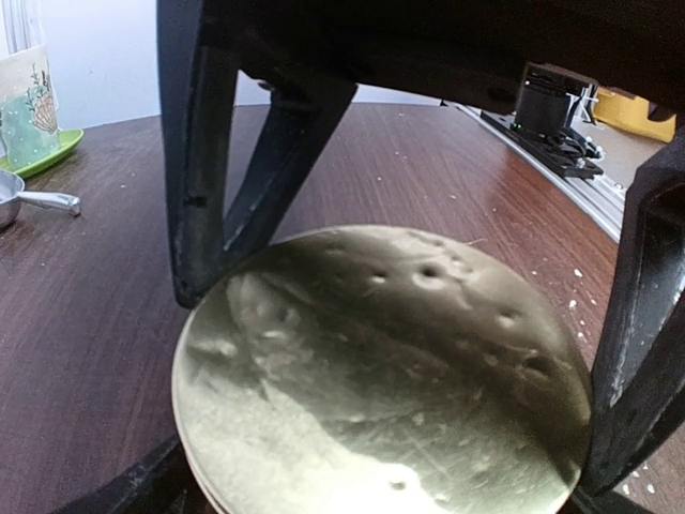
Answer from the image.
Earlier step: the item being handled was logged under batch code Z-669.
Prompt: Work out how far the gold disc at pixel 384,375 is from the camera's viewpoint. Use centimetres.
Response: 6.0 cm

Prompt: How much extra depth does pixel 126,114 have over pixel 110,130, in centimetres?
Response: 8.1 cm

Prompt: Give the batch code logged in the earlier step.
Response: Z-669

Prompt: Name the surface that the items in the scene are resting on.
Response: A dark brown wood-look tabletop

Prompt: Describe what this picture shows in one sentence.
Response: A black gripper holds a shiny, dented gold-coloured disc above a dark wooden table, with a patterned cup on a green dish and some black equipment in the background.

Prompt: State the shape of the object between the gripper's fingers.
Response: Round and flat

